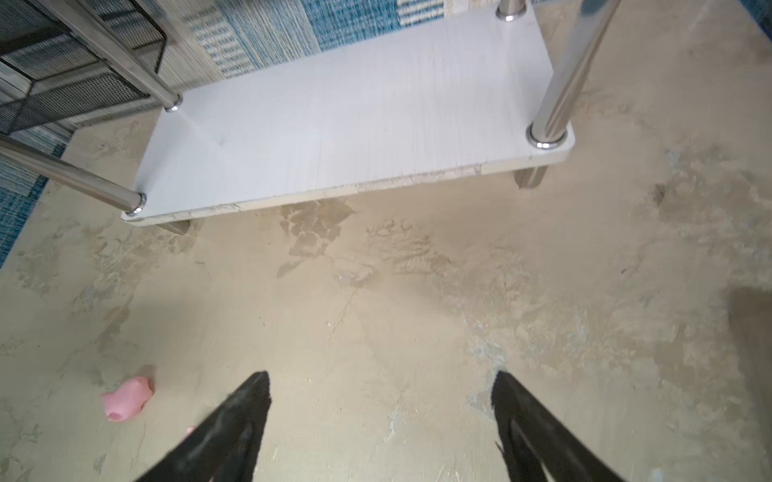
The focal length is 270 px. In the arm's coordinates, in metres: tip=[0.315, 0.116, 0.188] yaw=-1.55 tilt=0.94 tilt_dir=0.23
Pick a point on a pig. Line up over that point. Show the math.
Pig: pixel (127, 399)
Spot straight below the gripper: (430, 382)
Offset right in the image: about -0.320 m
Offset up in the image: about -0.014 m
Image right, in the arm's axes = (cos(yaw), sin(yaw)) = (cos(-1.55), sin(-1.55)) = (0.021, -1.000)
Image up, in the arm's axes = (-sin(yaw), cos(yaw)) = (1.000, 0.021)
Move = offset right * image right + offset up * image up = -0.320 * (0.021, -1.000) + (-0.014) * (1.000, 0.021) = (-0.021, 0.320) m
New position = tip + move = (0.315, 0.116) + (-0.021, 0.320) = (0.294, 0.436) m
Distance to move = sqrt((-0.021)^2 + 0.320^2) = 0.321 m
Lined up before the move (within 0.02 m)? 0.321 >= 0.02, so no
